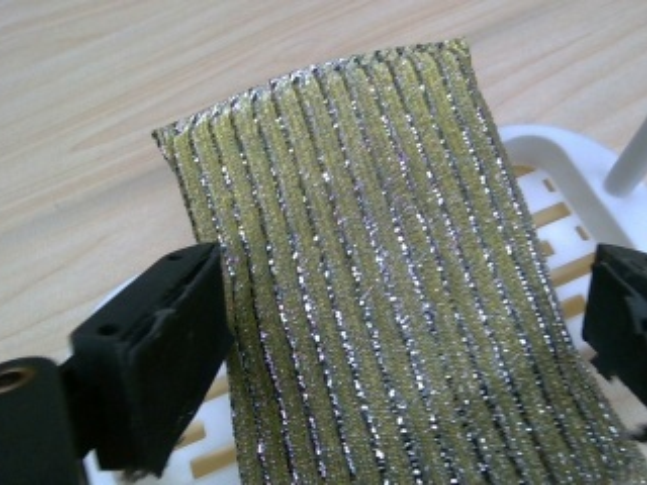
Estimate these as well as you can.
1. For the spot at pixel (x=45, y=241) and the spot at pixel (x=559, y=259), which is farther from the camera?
The spot at pixel (x=45, y=241)
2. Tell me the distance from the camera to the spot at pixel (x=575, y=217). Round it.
12cm
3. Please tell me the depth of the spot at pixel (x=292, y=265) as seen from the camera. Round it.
9cm
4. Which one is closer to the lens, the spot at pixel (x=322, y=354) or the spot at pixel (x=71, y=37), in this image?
The spot at pixel (x=322, y=354)
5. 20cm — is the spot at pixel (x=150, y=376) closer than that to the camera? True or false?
True
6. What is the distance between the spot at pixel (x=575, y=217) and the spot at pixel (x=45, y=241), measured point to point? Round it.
19cm
